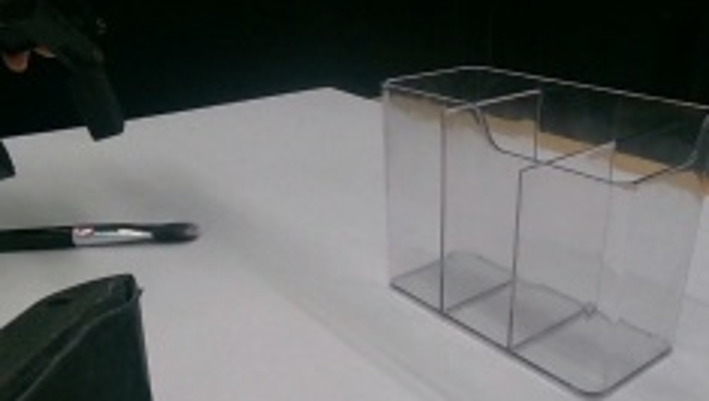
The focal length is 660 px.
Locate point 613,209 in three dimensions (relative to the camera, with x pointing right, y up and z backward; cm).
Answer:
(8.4, -0.3, -20.8)

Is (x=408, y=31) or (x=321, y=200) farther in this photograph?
(x=408, y=31)

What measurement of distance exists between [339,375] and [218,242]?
0.16 metres

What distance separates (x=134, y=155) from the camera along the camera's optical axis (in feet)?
1.84

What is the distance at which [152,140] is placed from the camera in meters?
0.61

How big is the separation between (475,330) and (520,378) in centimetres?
3.4

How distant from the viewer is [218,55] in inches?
51.57

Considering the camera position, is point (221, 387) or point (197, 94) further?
point (197, 94)

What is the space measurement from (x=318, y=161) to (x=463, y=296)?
0.27 m

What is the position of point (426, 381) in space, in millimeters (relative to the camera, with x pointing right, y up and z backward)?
(29, -72, -254)

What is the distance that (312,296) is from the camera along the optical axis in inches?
12.73

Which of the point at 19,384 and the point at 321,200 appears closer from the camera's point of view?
the point at 19,384

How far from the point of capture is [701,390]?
0.779 feet

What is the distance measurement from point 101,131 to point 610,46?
142.4 centimetres

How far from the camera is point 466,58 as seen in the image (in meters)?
1.66

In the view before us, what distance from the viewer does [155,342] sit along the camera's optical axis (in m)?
0.29

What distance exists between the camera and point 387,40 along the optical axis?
160.1 centimetres
